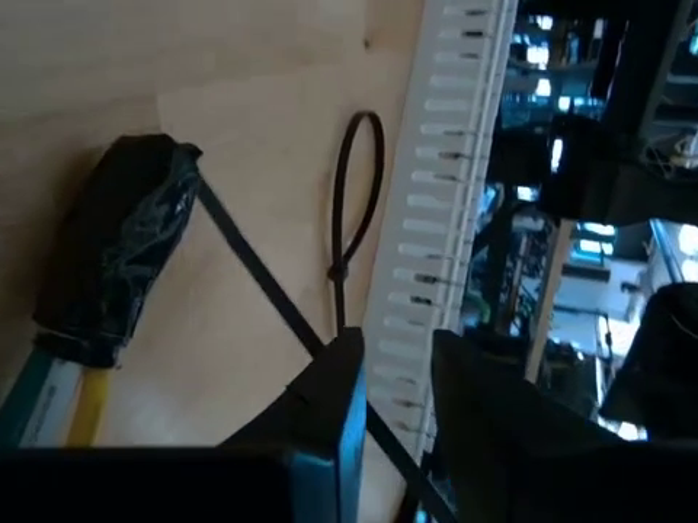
Measured from the camera, the dark plug at x=118, y=247 is 85mm away.
The scene depth at the point at x=111, y=119 is 90mm.
The 3D distance between the point at x=585, y=170 and the dark plug at x=118, y=247 comes to 415mm.
Depth-wise, of the point at x=61, y=156 and the point at x=258, y=112, the nearer is the point at x=61, y=156.
The segment joining the point at x=454, y=231 and the point at x=258, y=112 has a length of 173mm.
A straight line from the point at x=429, y=241 to the point at x=111, y=119 would be 213mm long.
Measured from the camera, the closer of the point at x=309, y=42 and the point at x=454, y=231 is the point at x=309, y=42.
The scene depth at the point at x=429, y=241 is 281mm.
